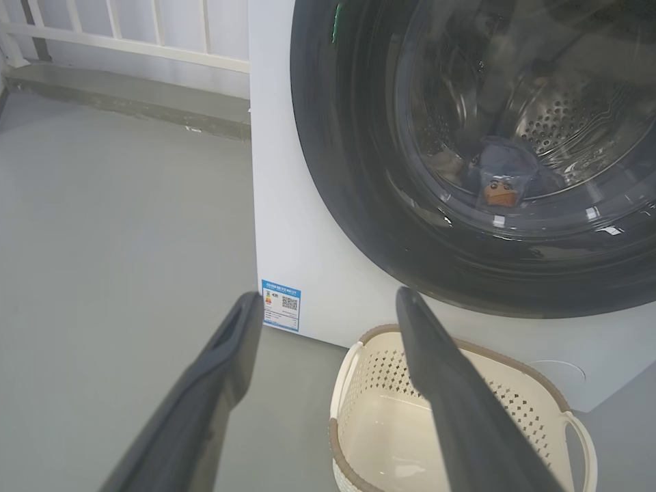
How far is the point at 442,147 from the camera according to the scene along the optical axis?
1.237 feet

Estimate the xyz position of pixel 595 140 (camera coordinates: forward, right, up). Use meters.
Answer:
(0.345, 0.294, 0.116)

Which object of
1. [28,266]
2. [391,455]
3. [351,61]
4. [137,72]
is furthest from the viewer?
[137,72]

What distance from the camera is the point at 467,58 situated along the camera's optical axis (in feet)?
1.053

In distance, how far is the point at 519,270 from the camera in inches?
13.92

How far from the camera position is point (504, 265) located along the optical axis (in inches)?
14.09

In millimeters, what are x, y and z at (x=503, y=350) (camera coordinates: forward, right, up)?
(482, 259, -154)

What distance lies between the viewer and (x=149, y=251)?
0.741 metres

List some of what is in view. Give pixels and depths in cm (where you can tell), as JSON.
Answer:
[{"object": "clothes", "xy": [503, 184], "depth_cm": 41.0}, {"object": "basket", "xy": [352, 383]}, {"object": "low step", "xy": [128, 96], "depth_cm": 106.6}]

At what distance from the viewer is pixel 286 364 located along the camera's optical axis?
573 millimetres

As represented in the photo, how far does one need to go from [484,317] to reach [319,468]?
1.007 feet

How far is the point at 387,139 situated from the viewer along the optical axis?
34.5 centimetres

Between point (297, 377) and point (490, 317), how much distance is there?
31.7cm

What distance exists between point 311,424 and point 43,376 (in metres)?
0.428

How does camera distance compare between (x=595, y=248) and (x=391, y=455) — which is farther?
(x=391, y=455)

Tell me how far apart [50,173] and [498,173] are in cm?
108.2

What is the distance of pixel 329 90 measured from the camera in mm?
299

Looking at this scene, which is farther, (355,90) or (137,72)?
(137,72)
